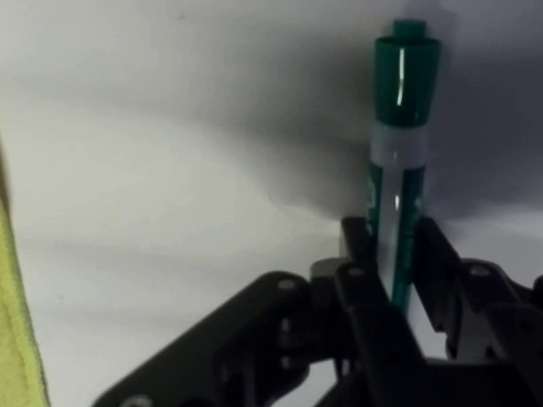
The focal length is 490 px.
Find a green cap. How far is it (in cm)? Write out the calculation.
Position in the image: (406, 51)
Opposite edges: (405, 127), (408, 19)
Size in the image = √((408 - 405)² + (127 - 19)²) = 108 px
True size ≈ 3.0 cm
Distance = focal length · true size / size in the image = 490 · 3.0 / 108 = 13.6 cm
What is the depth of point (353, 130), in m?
0.157
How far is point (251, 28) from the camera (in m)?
0.142
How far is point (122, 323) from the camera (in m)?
0.191
